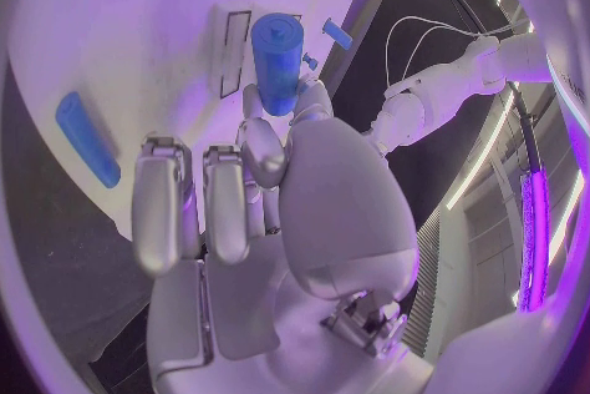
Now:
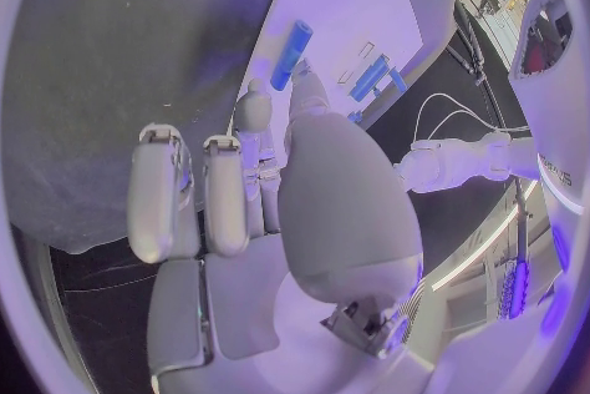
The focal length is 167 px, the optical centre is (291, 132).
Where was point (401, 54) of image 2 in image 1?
out of view
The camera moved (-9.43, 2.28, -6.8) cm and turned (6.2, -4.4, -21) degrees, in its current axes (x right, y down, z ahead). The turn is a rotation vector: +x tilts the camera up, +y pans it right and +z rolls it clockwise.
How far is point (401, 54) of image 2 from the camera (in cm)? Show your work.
In image 1: out of view, so can't triangulate
Depth ≈ 27.3 cm
